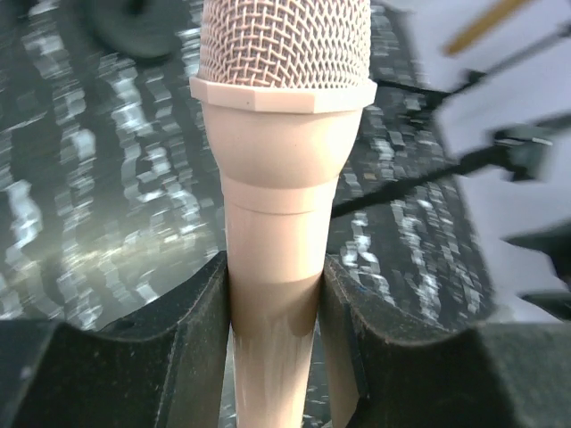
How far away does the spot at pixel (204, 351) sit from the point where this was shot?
That's 8.9cm.

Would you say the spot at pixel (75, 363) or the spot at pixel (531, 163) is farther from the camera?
The spot at pixel (531, 163), by depth.

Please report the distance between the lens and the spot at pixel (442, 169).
Around 35.8cm.

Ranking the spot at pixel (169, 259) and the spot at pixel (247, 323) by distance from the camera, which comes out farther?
That would be the spot at pixel (169, 259).

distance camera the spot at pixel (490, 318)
73.8cm.

